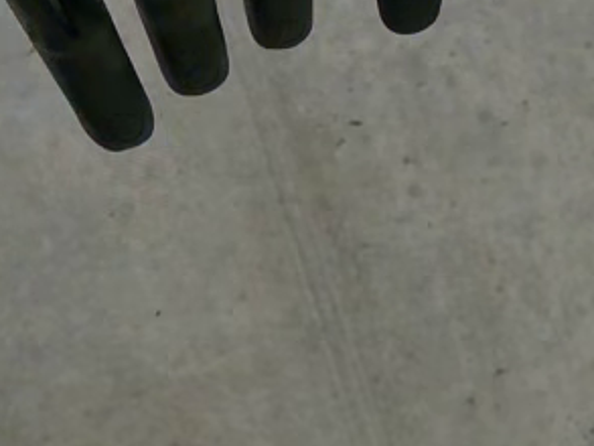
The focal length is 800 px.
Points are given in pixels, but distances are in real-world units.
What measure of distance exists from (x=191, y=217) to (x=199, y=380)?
0.134 meters

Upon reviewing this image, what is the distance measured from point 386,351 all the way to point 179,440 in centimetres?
19.1

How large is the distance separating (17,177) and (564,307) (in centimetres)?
49.2

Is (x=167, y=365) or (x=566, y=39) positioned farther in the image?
(x=566, y=39)

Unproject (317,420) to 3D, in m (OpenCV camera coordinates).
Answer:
(0.017, 0.171, 0.680)

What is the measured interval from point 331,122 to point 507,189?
18.0 cm

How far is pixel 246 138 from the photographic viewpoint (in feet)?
2.312

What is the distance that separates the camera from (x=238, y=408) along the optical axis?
2.192 feet

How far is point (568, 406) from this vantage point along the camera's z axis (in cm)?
73.1

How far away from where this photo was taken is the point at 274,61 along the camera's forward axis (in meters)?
0.720

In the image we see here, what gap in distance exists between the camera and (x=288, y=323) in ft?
2.255

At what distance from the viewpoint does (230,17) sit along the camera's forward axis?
716 millimetres

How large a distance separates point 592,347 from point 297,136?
34.9 cm

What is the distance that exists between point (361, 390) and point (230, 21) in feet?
1.101

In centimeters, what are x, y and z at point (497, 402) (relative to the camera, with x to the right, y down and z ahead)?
(18.7, 16.7, 71.6)

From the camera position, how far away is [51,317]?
650mm

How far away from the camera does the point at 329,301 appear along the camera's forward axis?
2.291 feet

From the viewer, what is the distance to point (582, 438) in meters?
0.729

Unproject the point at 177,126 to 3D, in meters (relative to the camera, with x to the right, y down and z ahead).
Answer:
(-0.095, -0.077, 0.695)

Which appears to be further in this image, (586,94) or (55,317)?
(586,94)
